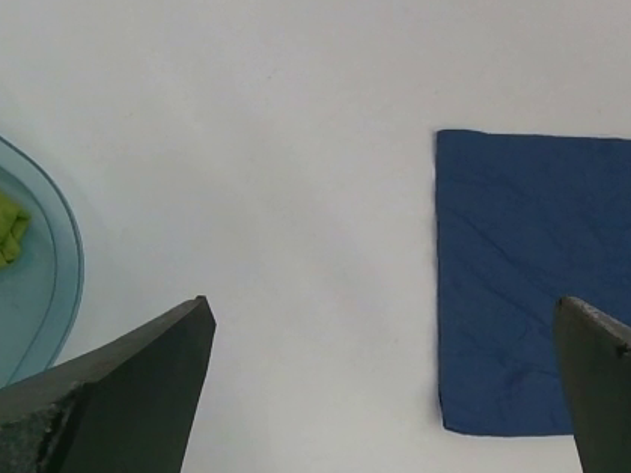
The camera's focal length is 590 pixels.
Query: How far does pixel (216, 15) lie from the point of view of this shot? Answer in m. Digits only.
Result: 0.400
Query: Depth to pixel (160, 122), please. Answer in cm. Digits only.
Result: 39.1
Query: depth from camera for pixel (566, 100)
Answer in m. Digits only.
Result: 0.387
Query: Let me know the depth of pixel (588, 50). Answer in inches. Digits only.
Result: 15.4
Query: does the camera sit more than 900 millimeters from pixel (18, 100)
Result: No.
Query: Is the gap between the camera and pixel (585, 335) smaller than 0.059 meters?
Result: No.
